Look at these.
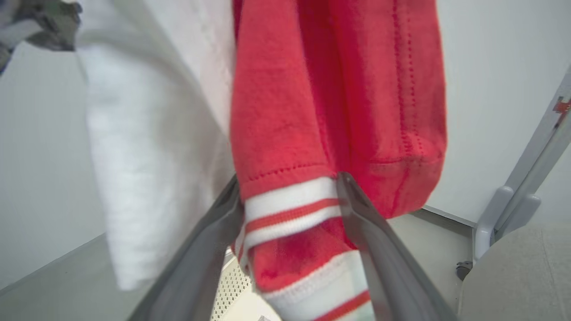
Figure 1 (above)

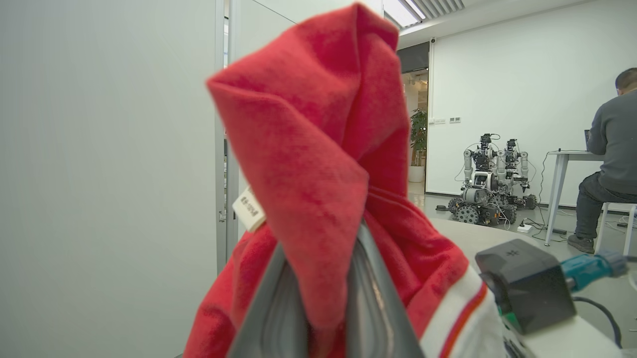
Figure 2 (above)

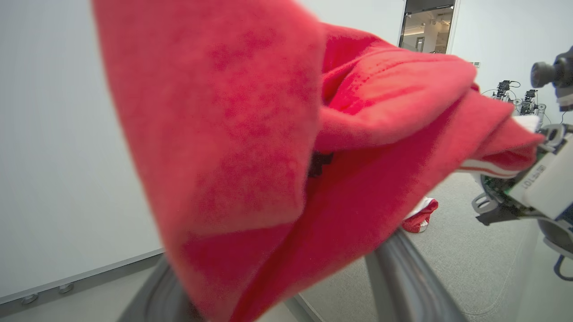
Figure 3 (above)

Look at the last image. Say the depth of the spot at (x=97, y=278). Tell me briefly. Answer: 70.5 centimeters.
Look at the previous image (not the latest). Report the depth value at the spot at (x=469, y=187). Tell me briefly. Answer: Roughly 251.1 centimeters.
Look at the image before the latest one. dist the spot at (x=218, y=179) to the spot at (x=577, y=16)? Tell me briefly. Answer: Looks like 449.7 centimeters.
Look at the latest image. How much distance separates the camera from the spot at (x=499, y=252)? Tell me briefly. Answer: Around 43.1 centimeters.
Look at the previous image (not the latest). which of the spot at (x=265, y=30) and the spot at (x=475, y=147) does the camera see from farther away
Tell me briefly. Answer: It would be the spot at (x=475, y=147).
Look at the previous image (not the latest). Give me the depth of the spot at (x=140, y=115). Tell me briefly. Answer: I'd say 62.1 centimeters.
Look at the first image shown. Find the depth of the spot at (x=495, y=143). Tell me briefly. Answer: The camera is 58.8 centimeters from the spot at (x=495, y=143).
